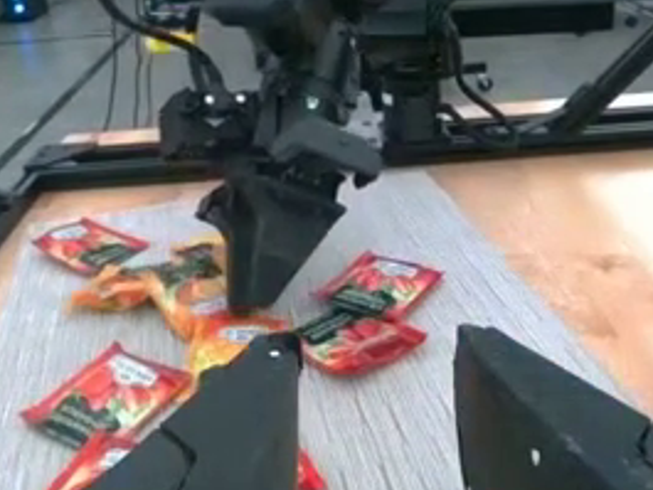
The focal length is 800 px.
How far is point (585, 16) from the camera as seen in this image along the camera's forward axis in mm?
1142

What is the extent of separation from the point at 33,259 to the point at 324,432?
1.042 ft

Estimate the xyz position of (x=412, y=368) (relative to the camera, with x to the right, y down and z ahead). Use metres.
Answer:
(0.049, 0.070, 0.463)

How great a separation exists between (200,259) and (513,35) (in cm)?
74.9

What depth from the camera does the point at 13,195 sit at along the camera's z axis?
2.288ft

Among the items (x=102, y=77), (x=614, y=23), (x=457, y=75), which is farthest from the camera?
(x=102, y=77)

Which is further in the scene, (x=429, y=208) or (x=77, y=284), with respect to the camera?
(x=429, y=208)

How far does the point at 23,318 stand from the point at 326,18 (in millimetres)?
287

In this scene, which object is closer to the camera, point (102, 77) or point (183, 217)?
point (183, 217)

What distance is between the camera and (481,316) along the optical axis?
0.508 meters

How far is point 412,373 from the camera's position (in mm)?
461

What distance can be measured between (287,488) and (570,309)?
447 mm

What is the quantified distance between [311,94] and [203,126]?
2.83 inches

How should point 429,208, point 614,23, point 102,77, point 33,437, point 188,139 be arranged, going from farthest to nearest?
point 102,77, point 614,23, point 429,208, point 188,139, point 33,437

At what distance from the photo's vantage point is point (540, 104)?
0.866 meters

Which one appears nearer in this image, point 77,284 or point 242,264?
point 242,264

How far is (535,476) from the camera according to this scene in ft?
0.259

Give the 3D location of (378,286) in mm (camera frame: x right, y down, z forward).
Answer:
(34, 28, 538)

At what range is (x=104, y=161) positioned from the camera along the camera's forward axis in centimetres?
79.8

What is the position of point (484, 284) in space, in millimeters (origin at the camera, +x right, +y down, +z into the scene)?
(106, 26, 546)

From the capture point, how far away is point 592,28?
1157mm

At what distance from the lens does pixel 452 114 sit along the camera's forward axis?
76.6 centimetres

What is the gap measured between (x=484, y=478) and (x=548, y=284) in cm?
46.6
